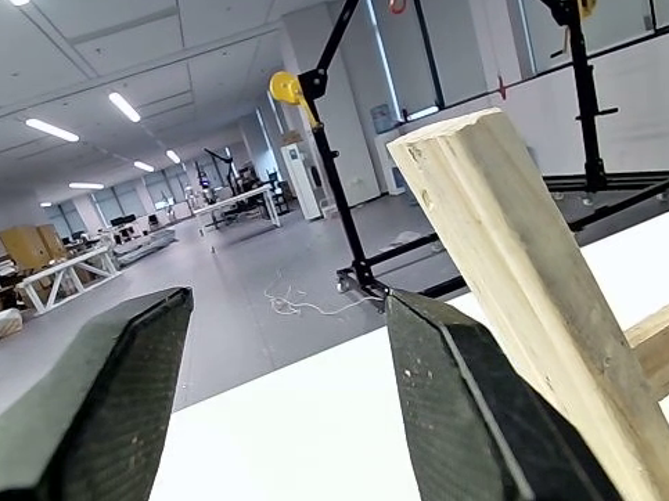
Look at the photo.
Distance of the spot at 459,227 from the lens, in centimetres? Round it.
14 centimetres
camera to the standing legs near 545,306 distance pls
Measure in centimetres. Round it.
13 centimetres
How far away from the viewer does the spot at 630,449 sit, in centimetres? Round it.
13 centimetres
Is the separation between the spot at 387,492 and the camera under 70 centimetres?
Yes
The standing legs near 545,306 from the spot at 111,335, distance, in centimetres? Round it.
11 centimetres
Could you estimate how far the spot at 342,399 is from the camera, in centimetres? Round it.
41 centimetres
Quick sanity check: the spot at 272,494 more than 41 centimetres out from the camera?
No
